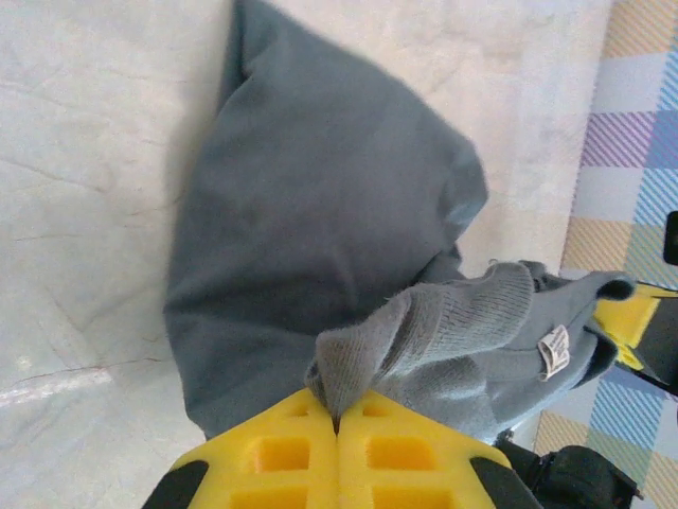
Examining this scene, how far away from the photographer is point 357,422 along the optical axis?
7.4 centimetres

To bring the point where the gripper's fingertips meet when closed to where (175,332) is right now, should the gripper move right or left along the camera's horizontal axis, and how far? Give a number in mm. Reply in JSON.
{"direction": "left", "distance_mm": 67}

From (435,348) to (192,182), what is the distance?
4.79 inches

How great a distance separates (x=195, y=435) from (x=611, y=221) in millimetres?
723

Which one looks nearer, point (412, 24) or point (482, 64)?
point (412, 24)

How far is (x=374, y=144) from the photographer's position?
24.6cm

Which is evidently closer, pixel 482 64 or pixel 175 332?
pixel 175 332

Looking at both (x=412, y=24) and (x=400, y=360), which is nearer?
(x=400, y=360)

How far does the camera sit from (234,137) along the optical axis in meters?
0.178

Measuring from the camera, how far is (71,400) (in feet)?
0.504

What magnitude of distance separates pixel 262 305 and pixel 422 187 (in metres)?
0.150

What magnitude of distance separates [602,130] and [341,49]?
25.48 inches

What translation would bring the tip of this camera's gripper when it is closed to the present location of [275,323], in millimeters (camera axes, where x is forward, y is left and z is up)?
(108, 28, 2)

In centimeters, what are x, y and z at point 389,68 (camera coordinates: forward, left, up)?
(25.6, -3.5, 11.6)

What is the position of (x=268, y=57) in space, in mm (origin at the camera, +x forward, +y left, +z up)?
(181, 28, 86)

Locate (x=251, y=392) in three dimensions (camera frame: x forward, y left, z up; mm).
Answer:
(160, 31, -53)

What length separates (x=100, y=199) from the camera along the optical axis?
149 mm

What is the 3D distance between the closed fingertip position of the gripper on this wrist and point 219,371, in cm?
9.2

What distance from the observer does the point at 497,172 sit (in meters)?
0.406

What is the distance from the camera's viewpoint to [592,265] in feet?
2.278

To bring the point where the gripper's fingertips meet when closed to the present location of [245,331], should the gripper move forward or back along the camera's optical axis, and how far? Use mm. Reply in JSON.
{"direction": "forward", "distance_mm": 89}

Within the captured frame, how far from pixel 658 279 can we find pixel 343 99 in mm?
659

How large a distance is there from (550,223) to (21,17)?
0.597 metres

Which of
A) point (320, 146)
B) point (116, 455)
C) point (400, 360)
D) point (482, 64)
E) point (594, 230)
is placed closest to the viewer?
point (400, 360)

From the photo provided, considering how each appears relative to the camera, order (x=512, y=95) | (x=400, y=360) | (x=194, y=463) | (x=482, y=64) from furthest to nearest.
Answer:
1. (x=512, y=95)
2. (x=482, y=64)
3. (x=400, y=360)
4. (x=194, y=463)

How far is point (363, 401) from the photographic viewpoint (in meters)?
0.083

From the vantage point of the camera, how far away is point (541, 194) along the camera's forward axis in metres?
0.522
